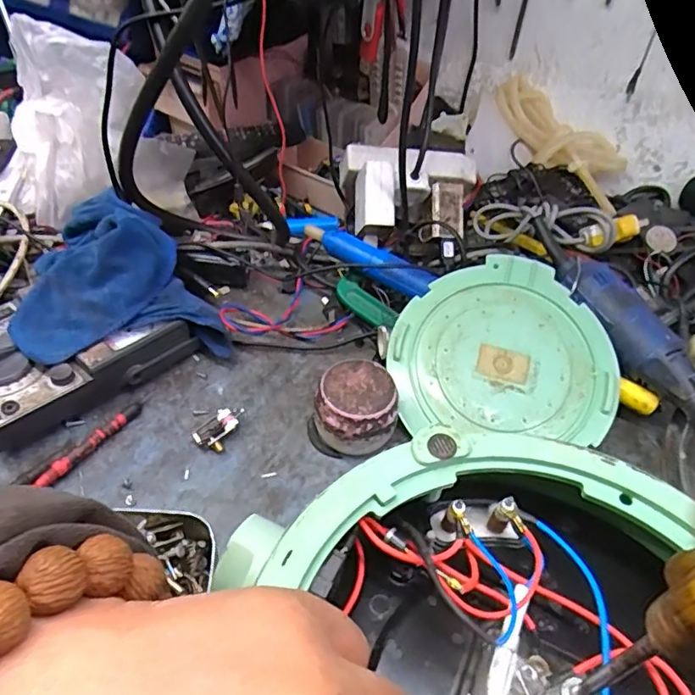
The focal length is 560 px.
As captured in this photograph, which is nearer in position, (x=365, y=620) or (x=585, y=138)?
(x=365, y=620)

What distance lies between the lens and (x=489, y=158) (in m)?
0.61

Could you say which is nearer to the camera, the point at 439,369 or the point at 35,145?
the point at 439,369

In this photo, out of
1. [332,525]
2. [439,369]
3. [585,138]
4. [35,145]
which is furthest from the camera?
[585,138]

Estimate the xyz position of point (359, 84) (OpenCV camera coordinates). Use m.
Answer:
(0.014, -0.303, 0.643)

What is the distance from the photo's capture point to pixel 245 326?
505 millimetres

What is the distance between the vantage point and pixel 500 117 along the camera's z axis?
636 millimetres

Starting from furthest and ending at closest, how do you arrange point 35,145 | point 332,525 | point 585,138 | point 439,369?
point 585,138, point 35,145, point 439,369, point 332,525

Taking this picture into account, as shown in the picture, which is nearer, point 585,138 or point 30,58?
point 30,58

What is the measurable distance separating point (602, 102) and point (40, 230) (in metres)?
0.60

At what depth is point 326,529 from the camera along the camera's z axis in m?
0.22

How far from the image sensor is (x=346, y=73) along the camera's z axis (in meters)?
0.65

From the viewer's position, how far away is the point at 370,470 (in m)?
0.23

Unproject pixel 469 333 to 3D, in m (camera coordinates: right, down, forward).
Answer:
(0.100, -0.011, 0.457)

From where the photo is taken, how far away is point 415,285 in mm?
486

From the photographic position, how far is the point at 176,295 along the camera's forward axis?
47.5 centimetres

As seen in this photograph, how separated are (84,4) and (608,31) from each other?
1.808 feet

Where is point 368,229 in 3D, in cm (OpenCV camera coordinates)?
(2.0, -11.6, 54.9)

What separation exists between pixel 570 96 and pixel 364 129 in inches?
9.21

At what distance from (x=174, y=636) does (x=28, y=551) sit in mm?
49

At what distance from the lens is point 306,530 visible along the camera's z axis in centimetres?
21.3

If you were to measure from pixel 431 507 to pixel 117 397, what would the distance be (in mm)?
295

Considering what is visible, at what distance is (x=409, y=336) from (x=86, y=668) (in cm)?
34.8
